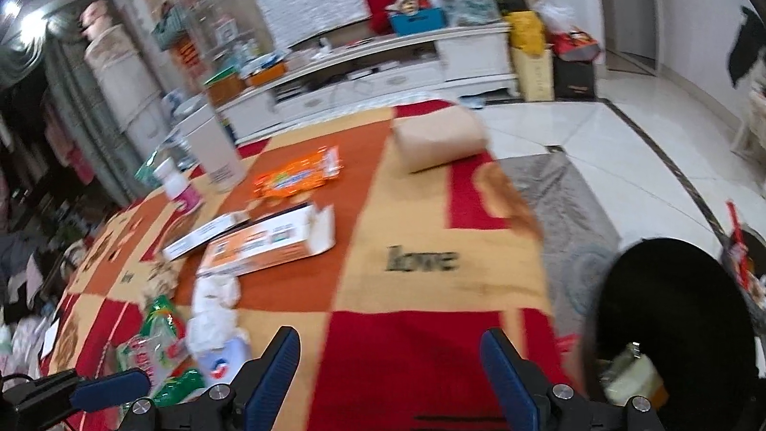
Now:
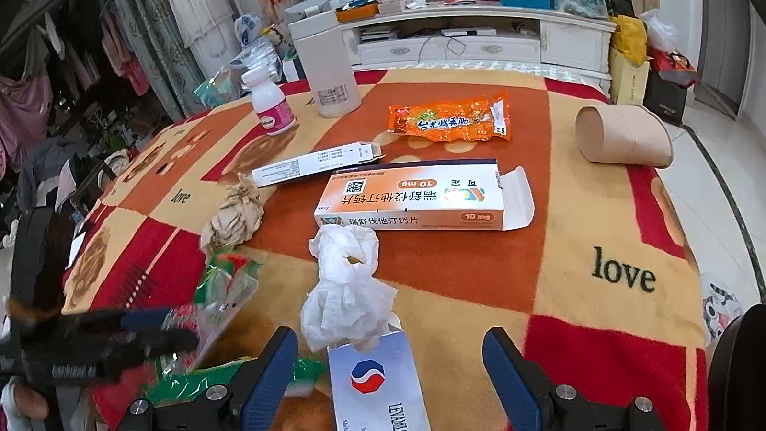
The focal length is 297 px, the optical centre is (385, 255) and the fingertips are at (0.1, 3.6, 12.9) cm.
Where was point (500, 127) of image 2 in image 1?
[331, 170]
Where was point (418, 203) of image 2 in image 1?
[255, 250]
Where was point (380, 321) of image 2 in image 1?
[228, 334]
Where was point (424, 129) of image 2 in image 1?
[278, 189]
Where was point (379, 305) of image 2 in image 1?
[224, 322]
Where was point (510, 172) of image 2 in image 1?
[326, 207]
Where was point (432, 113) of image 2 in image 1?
[285, 174]
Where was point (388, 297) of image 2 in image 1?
[231, 317]
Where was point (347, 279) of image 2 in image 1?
[204, 310]
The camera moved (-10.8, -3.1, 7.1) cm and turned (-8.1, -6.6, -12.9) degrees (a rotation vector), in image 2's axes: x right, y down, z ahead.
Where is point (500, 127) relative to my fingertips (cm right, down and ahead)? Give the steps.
Match in image 1: (331, 170)
Lens distortion: too large to triangulate
Depth by eye: about 25.1 cm
Right of the camera: about 11.0 cm
Down from the camera: about -12.3 cm
From the fingertips = (right, down, depth) - fingertips = (11.0, -12.3, 25.1) - (0.1, 3.6, 12.9) = (10.9, -15.9, 12.2) cm
Would closing now pinch that exact spot? no
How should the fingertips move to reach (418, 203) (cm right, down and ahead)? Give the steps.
Match in image 1: (255, 250)
Lens distortion: too large to triangulate
Depth by eye: about 19.7 cm
Right of the camera = (x - centre x) * depth / focal length = (418 - 385) * 19.7 / 297 = 2.2 cm
Down from the camera = (y - centre y) * depth / focal length = (203 - 255) * 19.7 / 297 = -3.4 cm
From the fingertips = (right, down, depth) - fingertips = (2.2, -3.4, 19.7) - (0.1, 3.6, 12.9) = (2.1, -7.0, 6.8) cm
Would closing now pinch that exact spot? no
